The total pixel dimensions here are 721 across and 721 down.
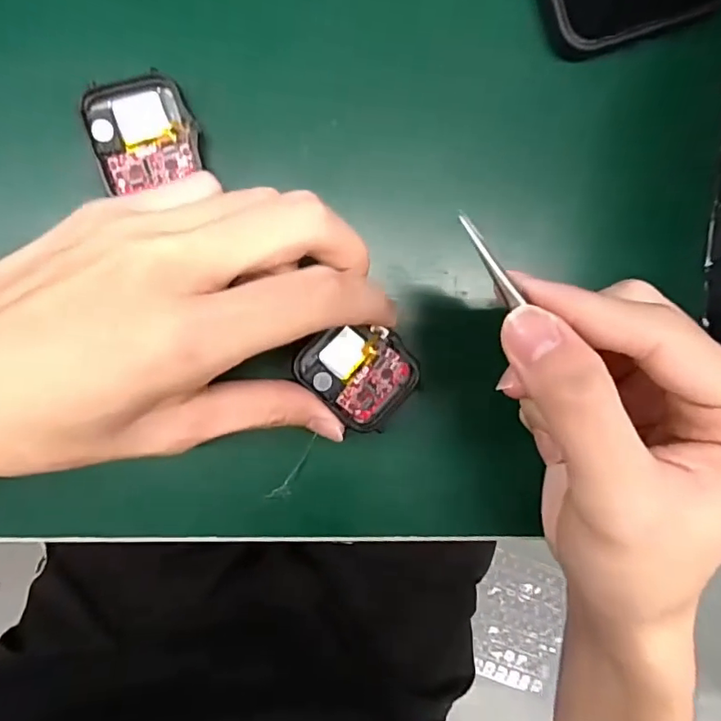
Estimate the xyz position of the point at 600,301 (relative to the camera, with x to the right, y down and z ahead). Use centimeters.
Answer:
(7.2, -1.8, 16.1)

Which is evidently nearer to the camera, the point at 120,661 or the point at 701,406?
the point at 701,406

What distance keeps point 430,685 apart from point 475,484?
254 millimetres

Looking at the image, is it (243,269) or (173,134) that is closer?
(243,269)

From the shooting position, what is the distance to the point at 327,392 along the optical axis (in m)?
0.207

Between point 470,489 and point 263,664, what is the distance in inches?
9.09

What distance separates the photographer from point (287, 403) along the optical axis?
0.197 metres

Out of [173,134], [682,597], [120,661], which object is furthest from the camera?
[120,661]

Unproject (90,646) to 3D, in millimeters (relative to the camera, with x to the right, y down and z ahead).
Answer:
(-176, 186, 341)

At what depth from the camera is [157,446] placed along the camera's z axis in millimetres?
178

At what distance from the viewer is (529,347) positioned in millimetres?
159

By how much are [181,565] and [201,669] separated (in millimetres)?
69

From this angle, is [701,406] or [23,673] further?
[23,673]

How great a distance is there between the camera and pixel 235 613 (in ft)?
1.237

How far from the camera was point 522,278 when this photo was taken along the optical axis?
0.167 m

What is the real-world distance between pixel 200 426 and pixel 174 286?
57mm

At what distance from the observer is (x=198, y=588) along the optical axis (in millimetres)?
374

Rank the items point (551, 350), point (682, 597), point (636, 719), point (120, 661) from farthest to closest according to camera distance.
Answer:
point (120, 661), point (636, 719), point (682, 597), point (551, 350)

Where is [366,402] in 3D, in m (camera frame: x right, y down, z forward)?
(0.002, 0.017, 0.209)

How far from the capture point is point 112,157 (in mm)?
195

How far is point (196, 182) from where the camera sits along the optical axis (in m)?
0.185

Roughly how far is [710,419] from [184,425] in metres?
0.169
